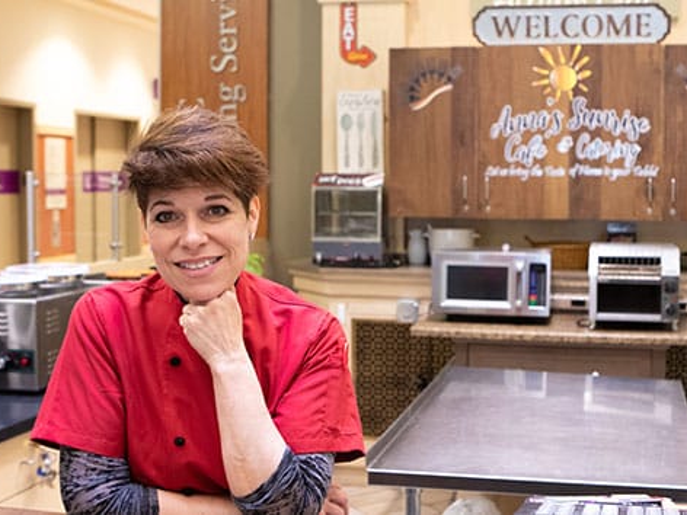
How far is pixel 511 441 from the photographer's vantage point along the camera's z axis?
282 cm

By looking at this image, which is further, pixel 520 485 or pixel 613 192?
pixel 613 192

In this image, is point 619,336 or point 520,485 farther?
point 619,336

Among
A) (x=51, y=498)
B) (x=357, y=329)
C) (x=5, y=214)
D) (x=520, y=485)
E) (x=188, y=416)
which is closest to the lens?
(x=188, y=416)

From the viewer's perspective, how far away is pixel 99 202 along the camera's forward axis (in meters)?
6.93

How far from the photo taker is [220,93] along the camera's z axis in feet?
20.6

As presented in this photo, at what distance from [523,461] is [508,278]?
2322mm

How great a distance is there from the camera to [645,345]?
472 centimetres

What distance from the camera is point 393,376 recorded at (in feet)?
18.2

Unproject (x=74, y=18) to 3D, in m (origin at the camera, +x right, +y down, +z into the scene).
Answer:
(-2.30, -2.06, 9.75)

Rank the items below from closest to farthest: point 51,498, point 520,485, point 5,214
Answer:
1. point 520,485
2. point 51,498
3. point 5,214

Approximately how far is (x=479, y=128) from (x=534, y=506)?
12.0 feet

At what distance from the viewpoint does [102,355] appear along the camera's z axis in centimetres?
158

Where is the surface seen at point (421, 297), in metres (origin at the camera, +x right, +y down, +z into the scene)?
(0.38, 0.19, 5.35)

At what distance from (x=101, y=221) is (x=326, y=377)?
5493 millimetres

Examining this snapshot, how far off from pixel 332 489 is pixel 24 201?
789 cm

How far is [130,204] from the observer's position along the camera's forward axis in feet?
22.8

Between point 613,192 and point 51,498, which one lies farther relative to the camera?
point 613,192

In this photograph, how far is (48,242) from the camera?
6.67 m

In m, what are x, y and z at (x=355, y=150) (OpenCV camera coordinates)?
(0.07, -0.57, 5.86)

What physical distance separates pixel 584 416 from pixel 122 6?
7973 millimetres

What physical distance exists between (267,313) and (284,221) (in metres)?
4.79

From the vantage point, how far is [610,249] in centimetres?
480
